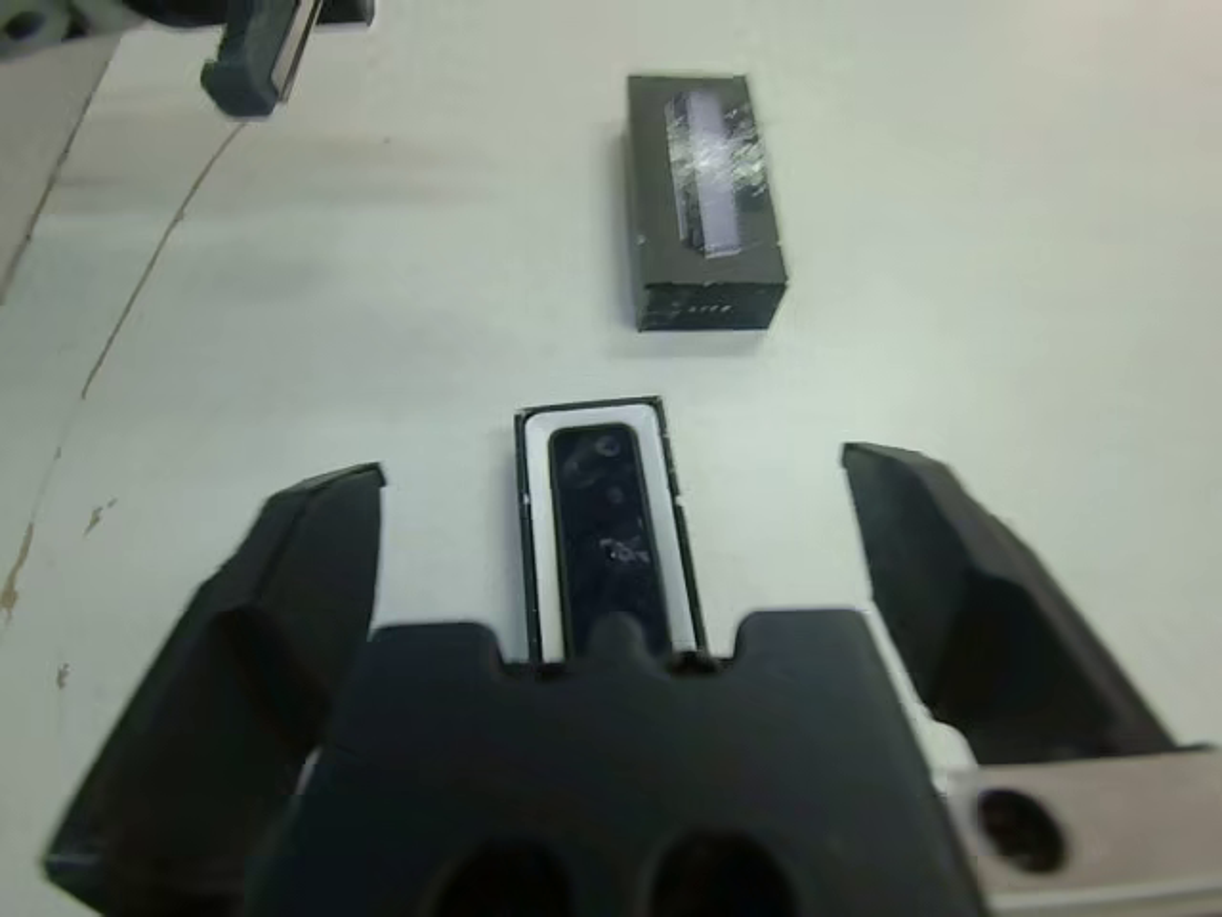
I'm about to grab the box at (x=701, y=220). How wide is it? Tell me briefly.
Measured across, the box at (x=701, y=220) comes to 5.4 centimeters.
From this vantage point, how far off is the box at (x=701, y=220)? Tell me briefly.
Measured from the camera, the box at (x=701, y=220) is 21.2 centimeters away.
